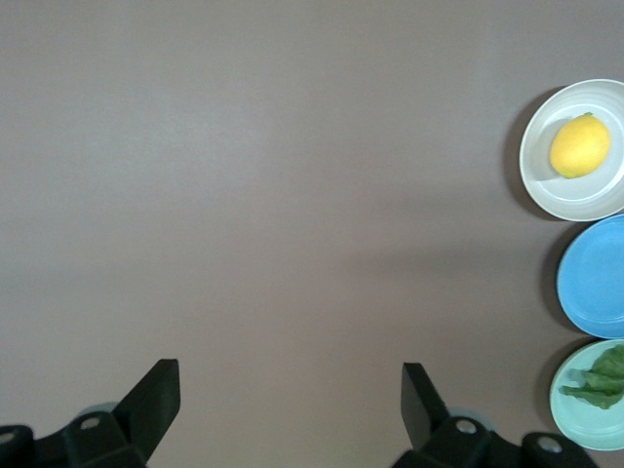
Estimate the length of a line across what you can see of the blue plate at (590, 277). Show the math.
Actual size ~ 16.9 cm
Edges: (590, 227), (590, 333)
Size in the image = 333 - 227 = 106 px
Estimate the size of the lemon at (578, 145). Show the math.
Actual size ~ 6.8 cm
Edges: (561, 128), (599, 166)
Size in the image = sqrt((599 - 561)**2 + (166 - 128)**2) = 54 px
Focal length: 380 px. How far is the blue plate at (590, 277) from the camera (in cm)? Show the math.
Depth = focal length * actual size / size in the image = 380 * 16.9 / 106 = 60.6 cm
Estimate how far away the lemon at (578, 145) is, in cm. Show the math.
Depth = focal length * actual size / size in the image = 380 * 6.8 / 54 = 47.9 cm
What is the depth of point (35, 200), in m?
0.570
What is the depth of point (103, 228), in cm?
57.8
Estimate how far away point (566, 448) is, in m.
0.094
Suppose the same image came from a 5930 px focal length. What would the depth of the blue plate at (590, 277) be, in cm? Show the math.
Depth = focal length * actual size / size in the image = 5930 * 16.9 / 106 = 945.4 cm
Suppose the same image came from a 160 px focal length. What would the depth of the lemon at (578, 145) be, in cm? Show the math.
Depth = focal length * actual size / size in the image = 160 * 6.8 / 54 = 20.1 cm
